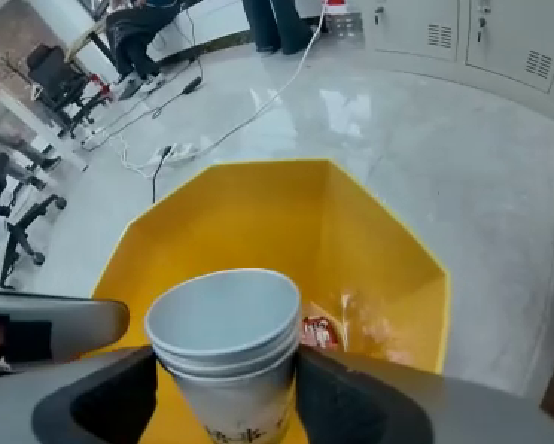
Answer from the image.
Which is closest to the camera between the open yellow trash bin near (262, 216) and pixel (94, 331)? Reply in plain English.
Pixel (94, 331) is nearer the lens.
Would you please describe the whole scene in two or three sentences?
A gripper holds a stack of paper cups over an open yellow container, which has a clear wrapper with some red on it inside. Around it is a shiny light grey floor with white and black cables running across it. In the background there are office chairs, light-coloured cabinets and the legs of a few people.
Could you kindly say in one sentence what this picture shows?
The picture shows a gripper holding stacked paper cups above a yellow bin in an office-like room.
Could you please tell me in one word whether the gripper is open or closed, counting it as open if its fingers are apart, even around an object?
Open
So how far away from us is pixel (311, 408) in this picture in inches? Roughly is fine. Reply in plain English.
Its depth is about 3 inches.
